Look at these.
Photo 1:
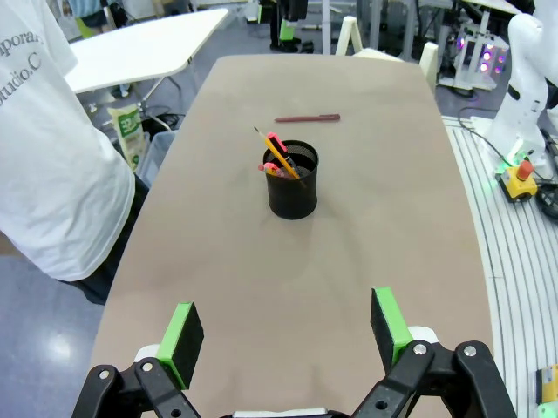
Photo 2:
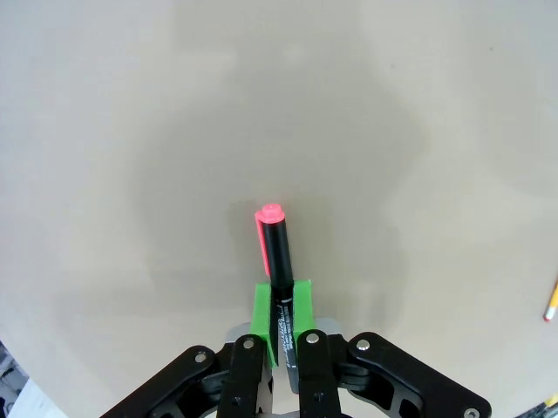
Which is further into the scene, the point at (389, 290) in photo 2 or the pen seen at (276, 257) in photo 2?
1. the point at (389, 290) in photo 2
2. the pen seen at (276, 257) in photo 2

1

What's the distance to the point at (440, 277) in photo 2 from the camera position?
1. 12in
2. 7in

2

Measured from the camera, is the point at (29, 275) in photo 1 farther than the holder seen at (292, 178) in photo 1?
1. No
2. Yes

2

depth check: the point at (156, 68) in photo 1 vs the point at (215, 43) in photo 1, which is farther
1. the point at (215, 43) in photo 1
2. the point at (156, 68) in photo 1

1

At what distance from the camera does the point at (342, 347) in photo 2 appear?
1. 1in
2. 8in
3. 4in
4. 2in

3

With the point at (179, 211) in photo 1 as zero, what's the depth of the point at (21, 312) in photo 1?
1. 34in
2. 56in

1

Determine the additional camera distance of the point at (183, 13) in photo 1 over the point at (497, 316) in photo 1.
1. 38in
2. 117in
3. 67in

2

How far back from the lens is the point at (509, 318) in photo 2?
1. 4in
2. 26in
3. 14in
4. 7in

4

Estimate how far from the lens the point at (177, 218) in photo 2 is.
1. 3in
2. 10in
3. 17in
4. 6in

4

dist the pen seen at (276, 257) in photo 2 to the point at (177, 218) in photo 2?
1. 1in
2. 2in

2

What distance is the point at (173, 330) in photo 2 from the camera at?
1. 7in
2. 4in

1

